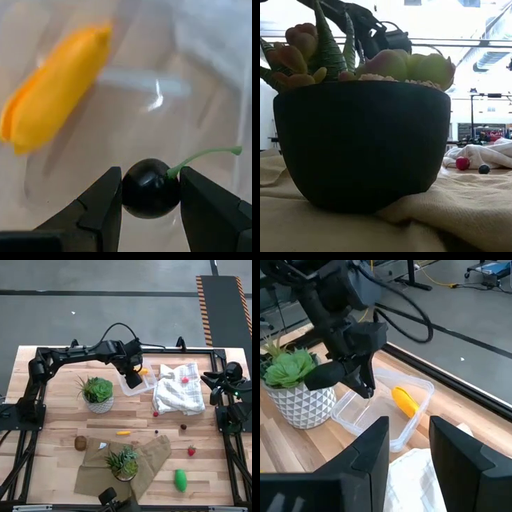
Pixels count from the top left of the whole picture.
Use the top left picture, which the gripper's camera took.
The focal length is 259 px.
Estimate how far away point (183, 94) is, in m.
0.212
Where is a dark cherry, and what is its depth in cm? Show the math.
Location: (150, 188)
Edges: (151, 159), (151, 219)
Span in pixels = 219 - 159 = 60 px
Actual span ≈ 2.4 cm
Depth = focal length · actual span / span in pixels = 259 · 2.4 / 60 = 10.4 cm
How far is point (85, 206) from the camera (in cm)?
7.0
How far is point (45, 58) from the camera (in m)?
0.197
